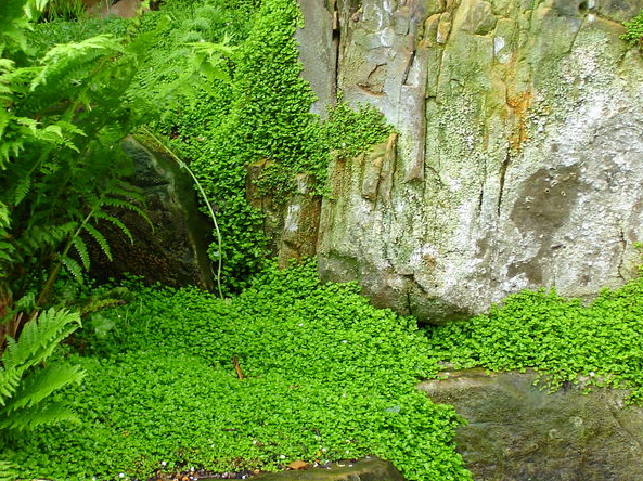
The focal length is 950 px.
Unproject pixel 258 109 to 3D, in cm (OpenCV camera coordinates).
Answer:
(-36, -76, 549)

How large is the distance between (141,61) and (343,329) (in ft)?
5.98

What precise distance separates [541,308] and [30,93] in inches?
111

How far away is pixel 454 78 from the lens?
518 cm

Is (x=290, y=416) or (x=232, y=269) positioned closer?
(x=290, y=416)

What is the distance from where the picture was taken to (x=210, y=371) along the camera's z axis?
15.4ft

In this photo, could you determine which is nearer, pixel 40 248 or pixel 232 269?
pixel 40 248

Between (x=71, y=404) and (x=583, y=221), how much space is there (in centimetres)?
280

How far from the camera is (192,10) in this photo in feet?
22.0

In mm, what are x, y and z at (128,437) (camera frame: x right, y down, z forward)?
(-836, 851, 4130)

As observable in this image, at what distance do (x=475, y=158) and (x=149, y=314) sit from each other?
6.37ft

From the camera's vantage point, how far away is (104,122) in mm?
4216

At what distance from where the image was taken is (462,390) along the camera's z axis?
482cm

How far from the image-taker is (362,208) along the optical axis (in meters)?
5.29

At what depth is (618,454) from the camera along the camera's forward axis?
4729mm

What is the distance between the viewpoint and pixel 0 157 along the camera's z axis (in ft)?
12.2

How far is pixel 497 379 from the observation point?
16.0 feet

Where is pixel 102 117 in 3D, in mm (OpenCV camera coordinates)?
(-974, -547, 4184)

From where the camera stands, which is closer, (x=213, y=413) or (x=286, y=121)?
(x=213, y=413)

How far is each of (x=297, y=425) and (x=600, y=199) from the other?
6.69ft

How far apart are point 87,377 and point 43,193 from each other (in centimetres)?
87
